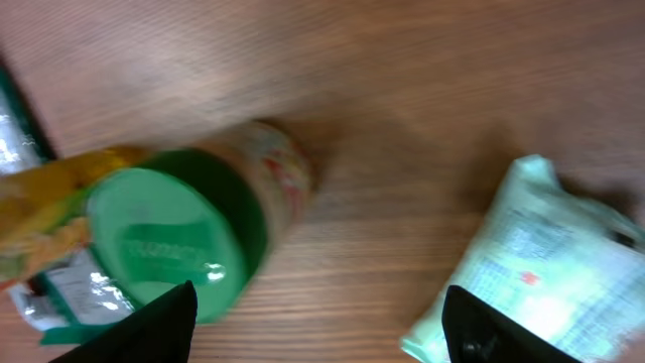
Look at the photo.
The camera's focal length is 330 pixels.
The sideways correction needed to align the end effector with the pale green plastic packet at [547, 267] is 9.6 centimeters right.
For the fingertips to be even with the pale green plastic packet at [547, 267], the arm must advance 3.7 centimeters.
